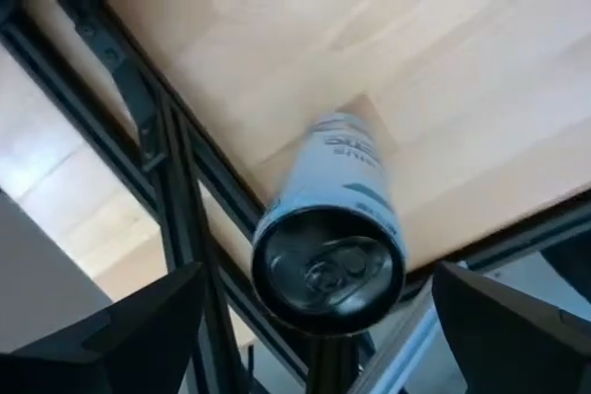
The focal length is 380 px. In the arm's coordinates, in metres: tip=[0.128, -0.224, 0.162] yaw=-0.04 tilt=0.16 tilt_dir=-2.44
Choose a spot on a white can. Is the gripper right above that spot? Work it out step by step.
White can: at (335, 236)
Where the gripper would land: (318, 235)
Gap right in the picture ≈ 0.005 m
Gap up in the picture ≈ -0.001 m
Picture right, in the arm's axes = (cos(yaw), sin(yaw)) = (cos(-0.04), sin(-0.04)) = (0.999, -0.040)
Picture up, in the arm's axes = (-sin(yaw), cos(yaw)) = (0.040, 0.999)
Move = gap right · picture right + gap up · picture up = 0.005 · (0.999, -0.040) + (-0.001) · (0.040, 0.999) = (0.005, -0.001) m
Target = tip + move = (0.128, -0.224) + (0.005, -0.001) = (0.133, -0.225) m
Distance to move = √(0.005² + (-0.001)²) = 0.005 m
Lined up (within 0.02 m)? 0.005 < 0.02, so yes
